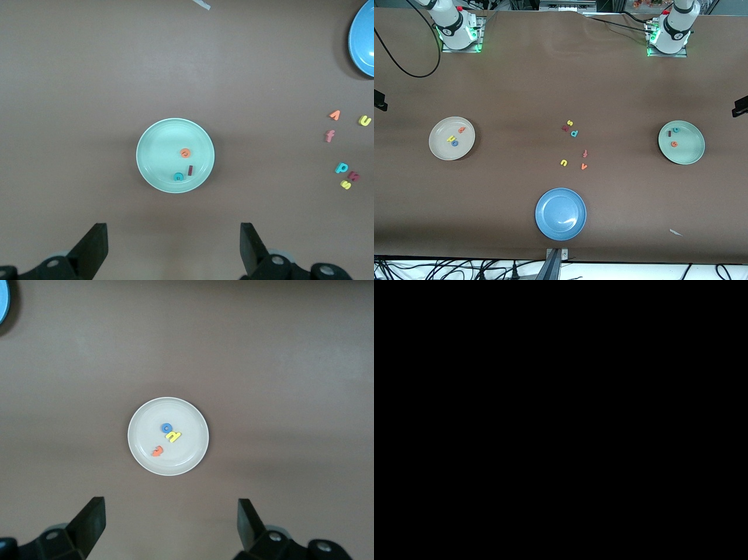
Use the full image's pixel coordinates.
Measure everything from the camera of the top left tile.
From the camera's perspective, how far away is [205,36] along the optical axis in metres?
0.541

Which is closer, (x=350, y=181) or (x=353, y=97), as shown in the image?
(x=353, y=97)

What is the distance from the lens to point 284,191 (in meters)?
0.628

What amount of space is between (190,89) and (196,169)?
0.209m

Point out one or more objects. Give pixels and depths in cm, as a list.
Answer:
- green plate [155,160]: 59.5 cm

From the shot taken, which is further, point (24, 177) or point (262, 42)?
point (24, 177)

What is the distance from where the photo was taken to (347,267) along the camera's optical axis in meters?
0.684

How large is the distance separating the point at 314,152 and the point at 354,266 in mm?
393

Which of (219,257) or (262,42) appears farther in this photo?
(219,257)

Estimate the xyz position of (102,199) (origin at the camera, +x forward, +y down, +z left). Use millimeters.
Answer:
(618, 157, 236)

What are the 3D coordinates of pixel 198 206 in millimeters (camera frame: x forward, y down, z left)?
(630, 179, -27)

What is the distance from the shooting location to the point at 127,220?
2.072ft

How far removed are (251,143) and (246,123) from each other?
56 millimetres

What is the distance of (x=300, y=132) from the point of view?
0.595 meters

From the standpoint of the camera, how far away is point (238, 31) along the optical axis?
1.773ft

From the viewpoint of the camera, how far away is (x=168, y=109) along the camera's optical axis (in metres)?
0.574

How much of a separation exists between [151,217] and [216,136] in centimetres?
28.8

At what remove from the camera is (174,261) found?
66.3cm
